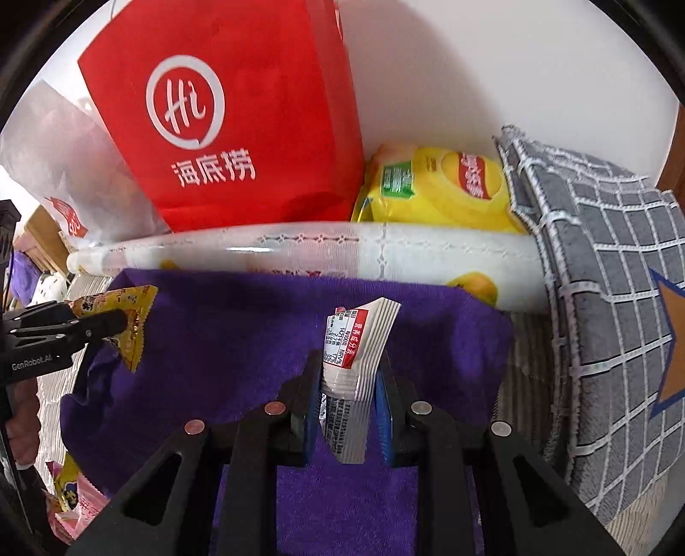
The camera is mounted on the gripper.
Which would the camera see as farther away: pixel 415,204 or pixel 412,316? pixel 415,204
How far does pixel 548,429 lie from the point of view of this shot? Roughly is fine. approx. 13 centimetres
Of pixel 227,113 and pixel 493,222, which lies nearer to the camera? pixel 227,113
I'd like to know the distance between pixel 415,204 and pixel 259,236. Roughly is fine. approx. 12 centimetres
